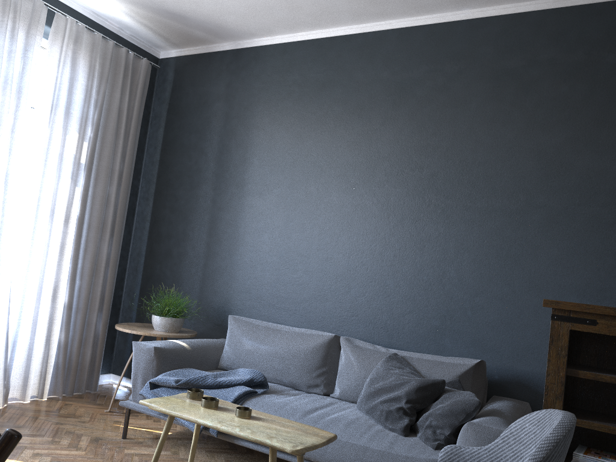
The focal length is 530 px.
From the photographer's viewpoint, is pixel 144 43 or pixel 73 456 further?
pixel 144 43

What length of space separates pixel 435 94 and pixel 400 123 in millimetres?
291

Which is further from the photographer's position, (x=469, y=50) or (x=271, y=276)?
(x=271, y=276)

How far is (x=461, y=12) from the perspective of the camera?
3.52m

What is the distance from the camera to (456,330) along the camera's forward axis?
10.8 feet

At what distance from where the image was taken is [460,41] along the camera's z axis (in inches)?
139

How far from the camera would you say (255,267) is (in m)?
4.08

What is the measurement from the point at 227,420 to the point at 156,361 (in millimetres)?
1409

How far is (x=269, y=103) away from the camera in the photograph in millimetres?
4217

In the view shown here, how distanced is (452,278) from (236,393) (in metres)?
1.49

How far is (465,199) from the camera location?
3.37m

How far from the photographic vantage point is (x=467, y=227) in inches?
132

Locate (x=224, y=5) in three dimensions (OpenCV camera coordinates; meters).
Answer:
(-0.60, -1.69, 3.85)

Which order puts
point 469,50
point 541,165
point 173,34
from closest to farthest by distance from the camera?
point 541,165 → point 469,50 → point 173,34

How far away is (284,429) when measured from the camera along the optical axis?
2.01m

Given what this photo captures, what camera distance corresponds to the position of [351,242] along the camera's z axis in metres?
3.72

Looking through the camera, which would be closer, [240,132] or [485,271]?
[485,271]

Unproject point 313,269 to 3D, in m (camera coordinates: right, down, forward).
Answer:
(0.04, 0.21, 3.83)

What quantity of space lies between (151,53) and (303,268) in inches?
98.9

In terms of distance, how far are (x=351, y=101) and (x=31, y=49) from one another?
2.22m

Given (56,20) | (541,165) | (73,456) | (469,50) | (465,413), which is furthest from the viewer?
(56,20)

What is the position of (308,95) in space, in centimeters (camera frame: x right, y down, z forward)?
(1, -109, 404)

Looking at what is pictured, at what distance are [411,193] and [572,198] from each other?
3.15 feet
